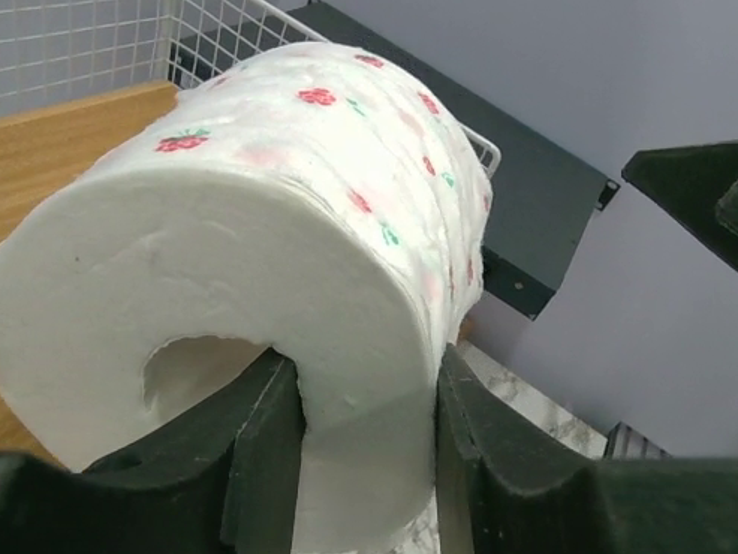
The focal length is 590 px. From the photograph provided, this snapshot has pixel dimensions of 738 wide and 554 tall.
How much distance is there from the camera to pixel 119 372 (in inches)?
5.04

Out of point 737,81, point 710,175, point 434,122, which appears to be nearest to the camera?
point 434,122

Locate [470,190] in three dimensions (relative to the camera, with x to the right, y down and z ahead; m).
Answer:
(0.031, -0.026, 0.177)

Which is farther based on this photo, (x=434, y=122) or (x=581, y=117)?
(x=581, y=117)

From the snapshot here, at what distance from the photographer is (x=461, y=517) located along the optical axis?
0.273ft

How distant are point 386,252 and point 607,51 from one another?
2.214 ft

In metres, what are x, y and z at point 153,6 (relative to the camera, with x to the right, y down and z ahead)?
(-0.113, -0.142, 0.312)

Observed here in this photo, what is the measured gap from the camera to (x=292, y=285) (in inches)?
4.47

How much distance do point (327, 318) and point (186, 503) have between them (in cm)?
5.4

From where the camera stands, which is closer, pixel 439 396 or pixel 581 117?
pixel 439 396

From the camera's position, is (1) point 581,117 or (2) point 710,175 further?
(1) point 581,117

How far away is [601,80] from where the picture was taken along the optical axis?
689 millimetres

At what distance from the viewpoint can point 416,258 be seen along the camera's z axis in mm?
124

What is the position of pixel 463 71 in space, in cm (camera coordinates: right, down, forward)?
(12.3, -26.8, 76.0)

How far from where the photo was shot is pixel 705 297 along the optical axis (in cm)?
73.3

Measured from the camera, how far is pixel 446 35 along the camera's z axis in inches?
29.43

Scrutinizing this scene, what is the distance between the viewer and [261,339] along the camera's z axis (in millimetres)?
121

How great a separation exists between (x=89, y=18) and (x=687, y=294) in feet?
2.392

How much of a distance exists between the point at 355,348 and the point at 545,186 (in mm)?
580

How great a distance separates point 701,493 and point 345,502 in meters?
0.115

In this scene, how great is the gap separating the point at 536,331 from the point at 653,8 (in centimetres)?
45.7

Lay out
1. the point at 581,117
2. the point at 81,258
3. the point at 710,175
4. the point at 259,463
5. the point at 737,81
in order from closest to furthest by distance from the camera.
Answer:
the point at 259,463 < the point at 81,258 < the point at 710,175 < the point at 737,81 < the point at 581,117

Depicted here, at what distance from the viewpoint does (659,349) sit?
796mm
